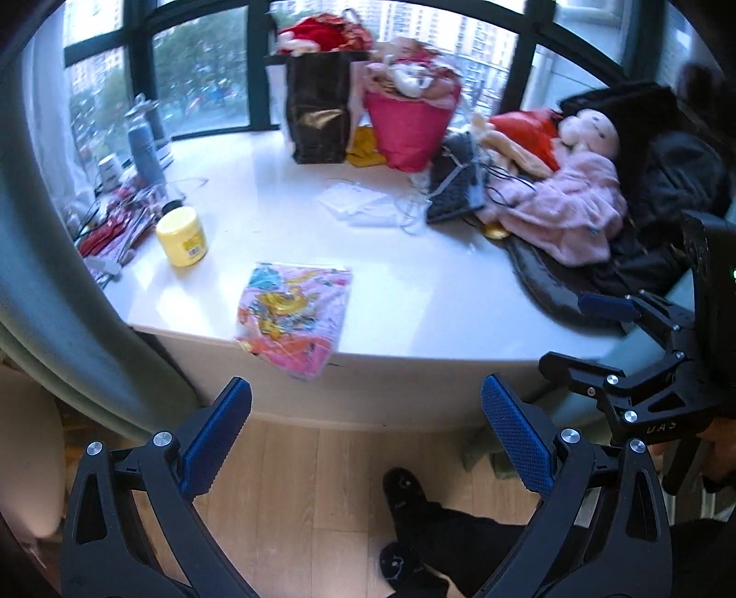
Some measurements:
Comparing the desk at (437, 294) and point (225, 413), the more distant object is the desk at (437, 294).
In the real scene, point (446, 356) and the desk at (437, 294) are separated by 11 cm, point to point.
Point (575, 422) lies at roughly 34 cm from the camera.
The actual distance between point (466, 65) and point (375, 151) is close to 48 cm.
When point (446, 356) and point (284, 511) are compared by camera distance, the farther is point (284, 511).
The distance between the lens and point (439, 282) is 44 cm.
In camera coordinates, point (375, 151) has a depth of 69 cm.
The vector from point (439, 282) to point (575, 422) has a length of 34 cm.
